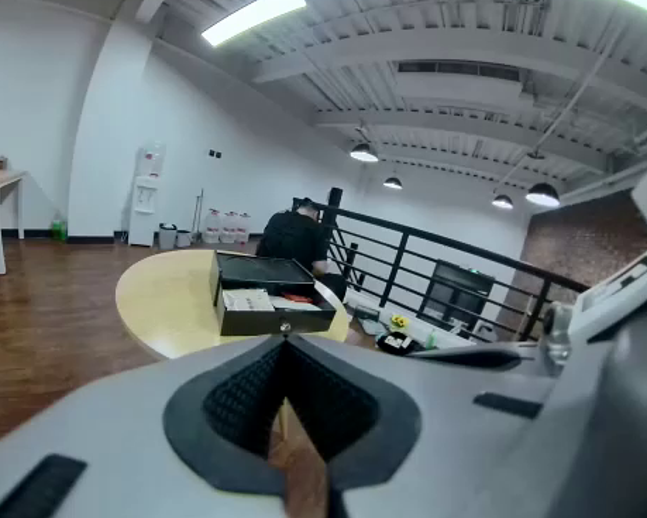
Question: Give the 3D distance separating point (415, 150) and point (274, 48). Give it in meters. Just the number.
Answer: 4.152

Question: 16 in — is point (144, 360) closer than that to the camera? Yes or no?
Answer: No

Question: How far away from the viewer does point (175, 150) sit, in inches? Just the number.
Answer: 88.9

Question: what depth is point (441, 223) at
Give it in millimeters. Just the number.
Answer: 5697

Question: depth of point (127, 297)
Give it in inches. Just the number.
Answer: 13.5

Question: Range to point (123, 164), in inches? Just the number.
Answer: 68.7

